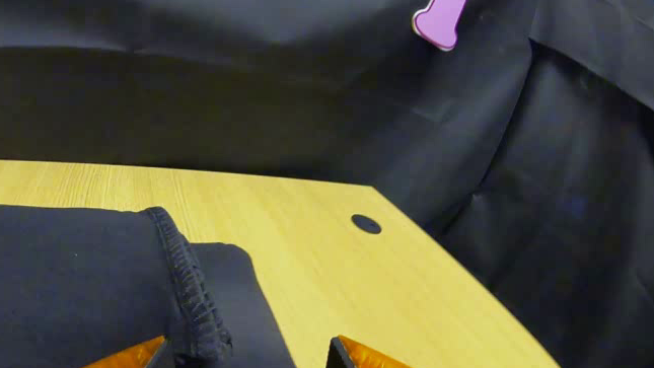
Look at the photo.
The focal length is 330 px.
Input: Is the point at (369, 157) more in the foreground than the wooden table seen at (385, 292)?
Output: No
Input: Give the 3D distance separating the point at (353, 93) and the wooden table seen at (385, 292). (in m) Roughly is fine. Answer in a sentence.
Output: Measured in 3D, the distance from the point at (353, 93) to the wooden table seen at (385, 292) is 0.34 m.
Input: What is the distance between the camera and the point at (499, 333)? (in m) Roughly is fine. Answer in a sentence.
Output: From the lens, the point at (499, 333) is about 0.39 m away.
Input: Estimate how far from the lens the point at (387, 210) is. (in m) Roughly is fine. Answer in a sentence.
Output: The range from the camera to the point at (387, 210) is 0.60 m.
